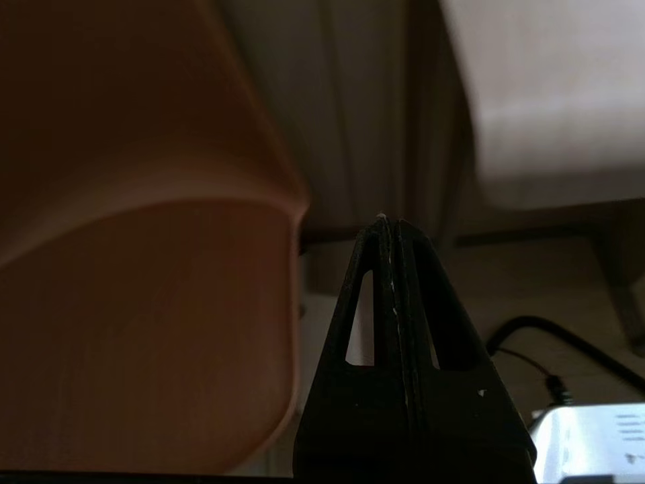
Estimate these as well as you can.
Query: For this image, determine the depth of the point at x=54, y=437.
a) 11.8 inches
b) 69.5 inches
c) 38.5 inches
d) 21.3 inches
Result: d) 21.3 inches
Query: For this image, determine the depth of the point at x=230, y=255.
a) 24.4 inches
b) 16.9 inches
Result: a) 24.4 inches
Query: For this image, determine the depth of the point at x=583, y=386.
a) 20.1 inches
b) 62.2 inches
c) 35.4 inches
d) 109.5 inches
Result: c) 35.4 inches
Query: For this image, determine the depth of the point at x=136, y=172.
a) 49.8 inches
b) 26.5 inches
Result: b) 26.5 inches
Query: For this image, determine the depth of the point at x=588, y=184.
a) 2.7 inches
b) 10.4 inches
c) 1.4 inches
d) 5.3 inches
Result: b) 10.4 inches
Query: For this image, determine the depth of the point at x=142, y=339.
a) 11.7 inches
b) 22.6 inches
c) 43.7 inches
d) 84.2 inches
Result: b) 22.6 inches
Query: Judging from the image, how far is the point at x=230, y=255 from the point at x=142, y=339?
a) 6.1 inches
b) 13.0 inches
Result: a) 6.1 inches
